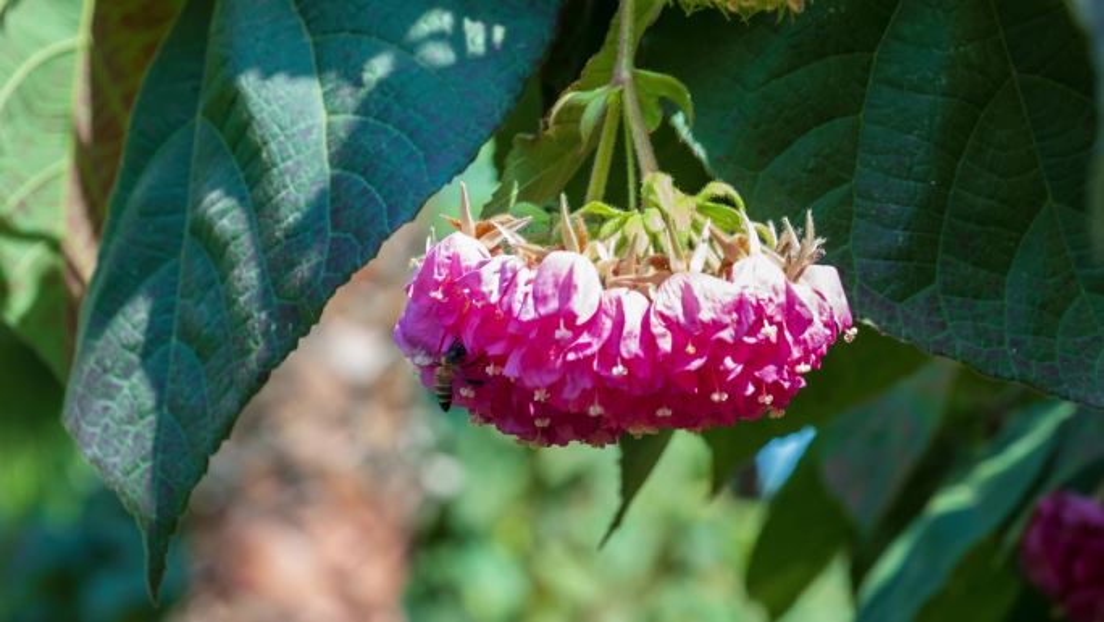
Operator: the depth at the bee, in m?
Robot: about 0.530 m
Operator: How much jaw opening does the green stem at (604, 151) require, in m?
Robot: about 0.003 m
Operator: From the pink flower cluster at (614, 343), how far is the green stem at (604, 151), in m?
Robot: about 0.050 m
